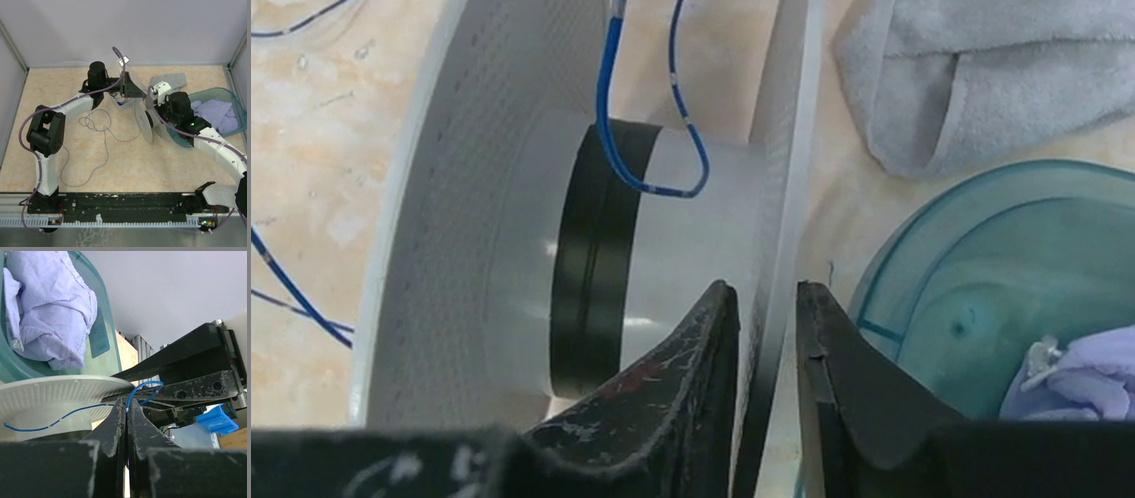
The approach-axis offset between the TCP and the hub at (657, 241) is 2.7 cm.
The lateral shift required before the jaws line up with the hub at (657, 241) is 2.9 cm to the left.
